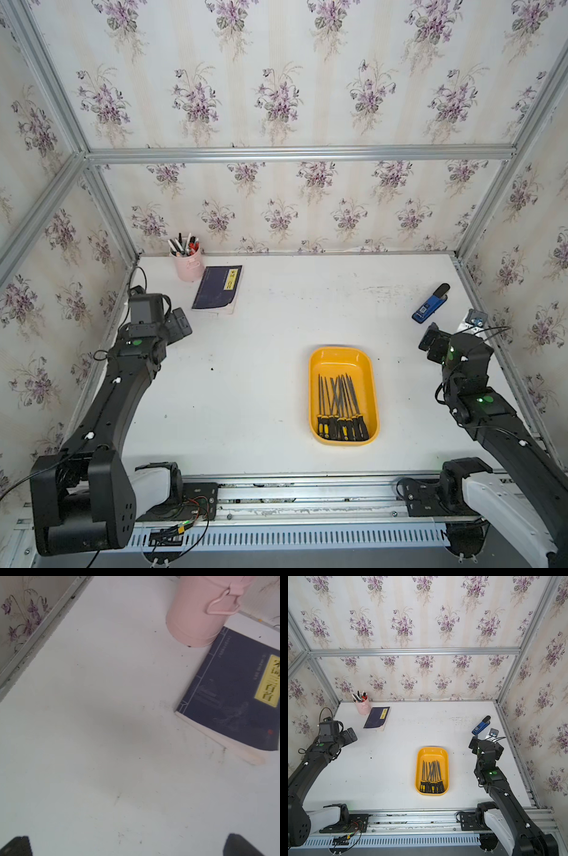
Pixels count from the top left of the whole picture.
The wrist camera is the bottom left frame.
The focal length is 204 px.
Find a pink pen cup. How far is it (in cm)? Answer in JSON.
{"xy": [203, 603], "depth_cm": 28.2}
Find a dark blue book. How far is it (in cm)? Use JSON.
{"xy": [237, 692], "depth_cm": 31.4}
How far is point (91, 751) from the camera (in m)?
0.269
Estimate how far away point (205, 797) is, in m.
0.265
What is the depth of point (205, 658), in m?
0.338
